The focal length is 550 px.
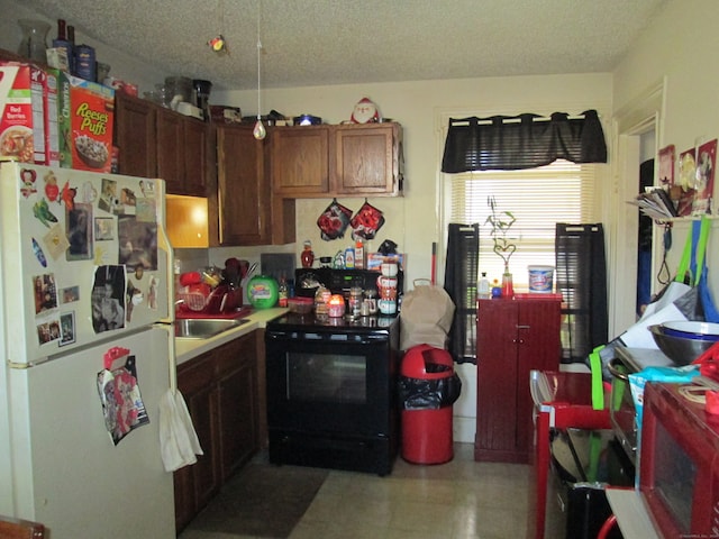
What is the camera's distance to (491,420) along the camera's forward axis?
3.42 meters

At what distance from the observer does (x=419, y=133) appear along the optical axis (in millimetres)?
3750

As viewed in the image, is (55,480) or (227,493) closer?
(55,480)

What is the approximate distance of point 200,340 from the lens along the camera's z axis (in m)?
2.80

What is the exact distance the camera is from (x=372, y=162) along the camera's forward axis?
3553mm

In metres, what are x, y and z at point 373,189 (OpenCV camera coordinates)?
(0.09, -0.52, 3.56)

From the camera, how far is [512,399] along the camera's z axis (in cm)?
338

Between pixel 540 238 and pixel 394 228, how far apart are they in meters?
0.98

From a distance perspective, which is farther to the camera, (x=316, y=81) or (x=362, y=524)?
(x=316, y=81)

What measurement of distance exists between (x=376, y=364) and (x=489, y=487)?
3.08 feet

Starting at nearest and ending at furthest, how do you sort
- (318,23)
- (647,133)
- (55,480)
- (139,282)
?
(55,480), (139,282), (318,23), (647,133)

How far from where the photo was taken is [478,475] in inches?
129

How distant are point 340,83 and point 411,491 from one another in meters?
2.65

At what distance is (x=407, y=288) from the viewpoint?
3861 millimetres

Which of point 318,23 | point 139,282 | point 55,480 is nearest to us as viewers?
point 55,480

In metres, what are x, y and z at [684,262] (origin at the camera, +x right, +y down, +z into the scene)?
(1.18, -0.03, 1.99)

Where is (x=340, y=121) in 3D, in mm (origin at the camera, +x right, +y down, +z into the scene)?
(-129, -1027, 3830)

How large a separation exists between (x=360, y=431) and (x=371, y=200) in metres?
1.56

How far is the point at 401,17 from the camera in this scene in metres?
2.59

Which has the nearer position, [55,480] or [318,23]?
[55,480]

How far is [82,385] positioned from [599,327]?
3.01 metres

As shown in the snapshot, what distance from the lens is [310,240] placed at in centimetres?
396

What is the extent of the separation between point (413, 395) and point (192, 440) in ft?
4.87
